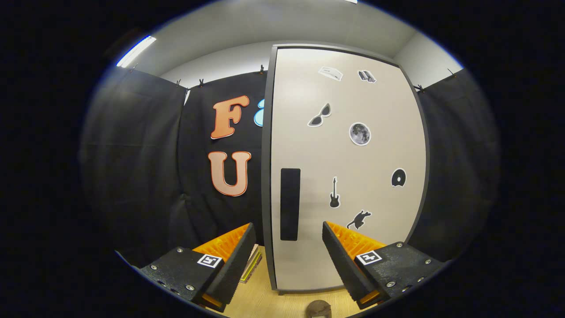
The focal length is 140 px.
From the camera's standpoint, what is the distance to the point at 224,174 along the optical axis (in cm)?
84.5

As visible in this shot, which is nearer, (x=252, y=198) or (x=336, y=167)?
(x=336, y=167)

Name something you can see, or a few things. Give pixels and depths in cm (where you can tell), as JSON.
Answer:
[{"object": "black vertical handle", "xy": [289, 204]}, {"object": "tall pale shoe cabinet", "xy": [348, 167], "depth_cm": 27.9}, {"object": "wooden floor", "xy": [265, 300]}]

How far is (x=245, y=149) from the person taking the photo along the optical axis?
2.722ft

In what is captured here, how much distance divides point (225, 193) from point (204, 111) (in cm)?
68.1

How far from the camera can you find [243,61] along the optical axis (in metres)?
0.841

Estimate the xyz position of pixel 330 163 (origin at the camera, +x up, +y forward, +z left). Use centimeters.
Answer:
(0.4, 28.3, -8.9)

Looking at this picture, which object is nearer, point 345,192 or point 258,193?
point 345,192

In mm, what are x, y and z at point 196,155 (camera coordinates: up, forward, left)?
(74, 848, 612)

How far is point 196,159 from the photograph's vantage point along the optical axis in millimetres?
850

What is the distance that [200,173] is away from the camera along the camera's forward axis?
2.803 ft

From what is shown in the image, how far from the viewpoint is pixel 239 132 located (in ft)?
2.732

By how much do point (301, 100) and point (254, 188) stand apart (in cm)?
67.0

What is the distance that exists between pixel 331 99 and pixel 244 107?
2.319 feet

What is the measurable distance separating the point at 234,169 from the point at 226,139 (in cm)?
22.4

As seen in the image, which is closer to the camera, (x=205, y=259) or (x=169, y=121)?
(x=205, y=259)

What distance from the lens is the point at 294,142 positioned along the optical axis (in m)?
0.290

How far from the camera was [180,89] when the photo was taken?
30.79 inches
